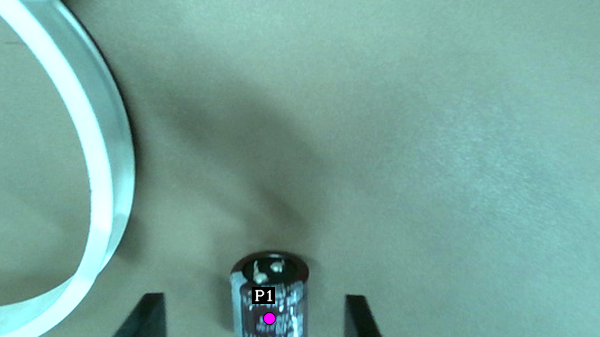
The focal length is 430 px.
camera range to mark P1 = 15.9 centimeters
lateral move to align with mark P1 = right 0.6 centimeters
